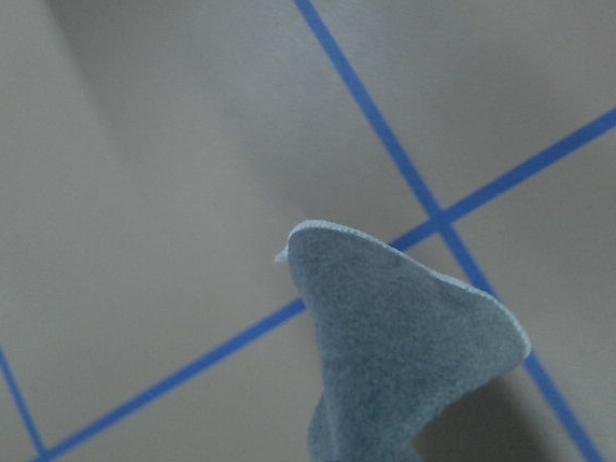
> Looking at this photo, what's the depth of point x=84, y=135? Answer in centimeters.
42.6 cm
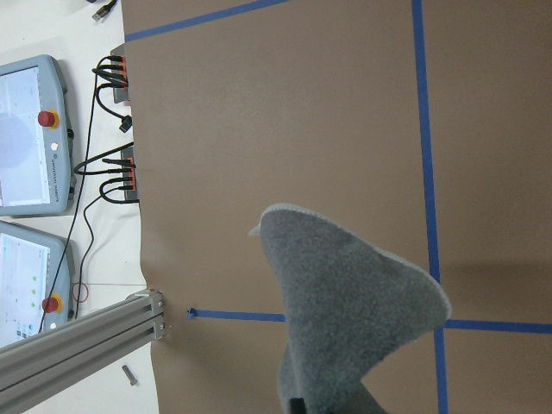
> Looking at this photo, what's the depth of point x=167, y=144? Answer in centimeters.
56.3 cm
